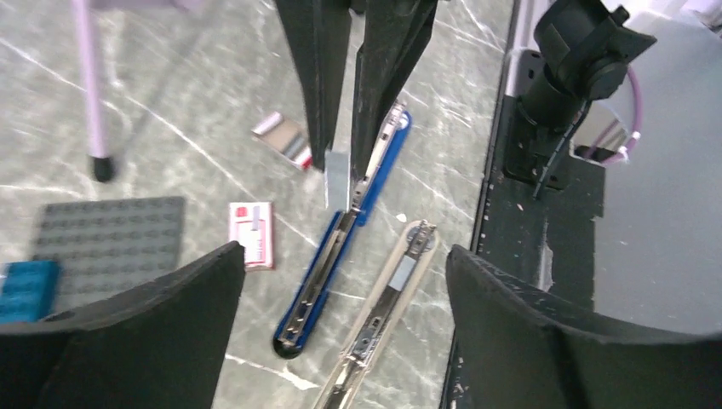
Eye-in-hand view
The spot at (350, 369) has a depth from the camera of 0.293 m.
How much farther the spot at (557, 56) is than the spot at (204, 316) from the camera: 0.223 m.
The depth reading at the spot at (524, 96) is 0.426 m.
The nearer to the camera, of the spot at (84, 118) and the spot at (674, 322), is the spot at (674, 322).
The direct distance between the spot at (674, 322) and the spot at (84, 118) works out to 0.640 m.
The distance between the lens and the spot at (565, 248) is 0.367 m.
